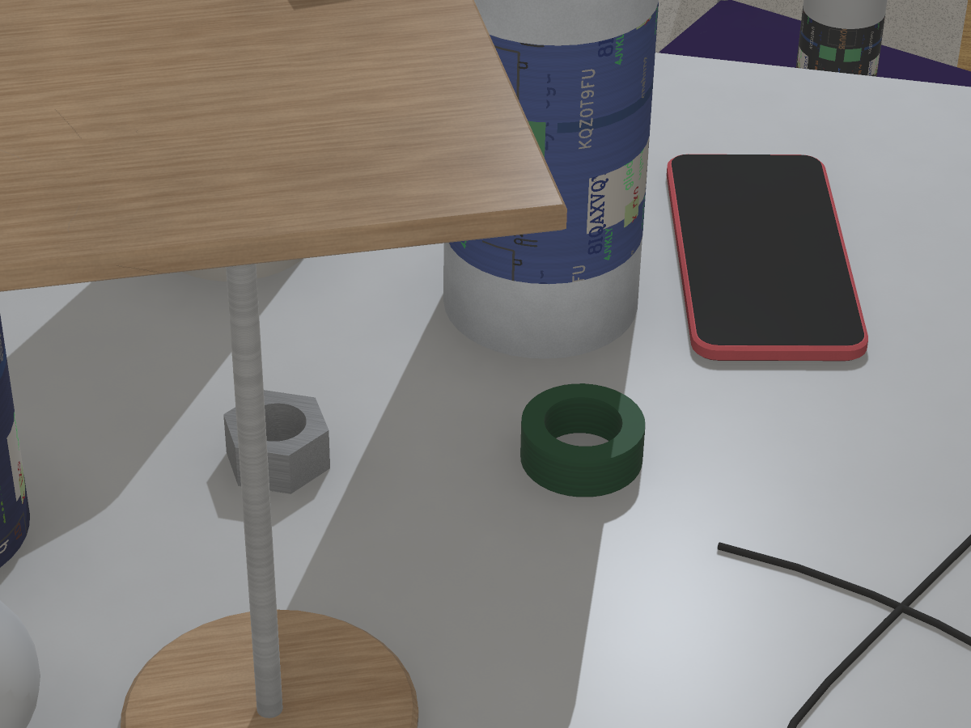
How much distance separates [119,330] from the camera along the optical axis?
3.196ft

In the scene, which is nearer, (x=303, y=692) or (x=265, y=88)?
(x=265, y=88)

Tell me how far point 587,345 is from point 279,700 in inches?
10.04

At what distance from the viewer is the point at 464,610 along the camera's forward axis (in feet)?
2.739

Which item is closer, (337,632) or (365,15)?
(365,15)

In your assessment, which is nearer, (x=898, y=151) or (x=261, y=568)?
(x=261, y=568)

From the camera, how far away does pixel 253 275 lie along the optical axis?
0.666m

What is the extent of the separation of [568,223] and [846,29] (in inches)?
33.93

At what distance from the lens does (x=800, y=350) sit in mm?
958

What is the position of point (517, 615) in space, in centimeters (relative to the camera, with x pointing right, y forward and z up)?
(1.2, 83.3, -9.5)

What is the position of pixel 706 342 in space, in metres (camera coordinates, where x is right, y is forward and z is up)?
(0.096, 0.959, 0.009)

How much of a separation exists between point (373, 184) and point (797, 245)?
48.5 centimetres

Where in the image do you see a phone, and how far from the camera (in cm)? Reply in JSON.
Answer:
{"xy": [763, 260], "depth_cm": 101.0}

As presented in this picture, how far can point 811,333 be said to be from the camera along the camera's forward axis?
965 millimetres

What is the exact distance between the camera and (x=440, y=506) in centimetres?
88.2

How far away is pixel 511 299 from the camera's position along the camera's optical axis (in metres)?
0.945

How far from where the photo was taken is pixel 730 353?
95.8 centimetres

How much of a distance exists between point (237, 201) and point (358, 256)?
18.21 inches
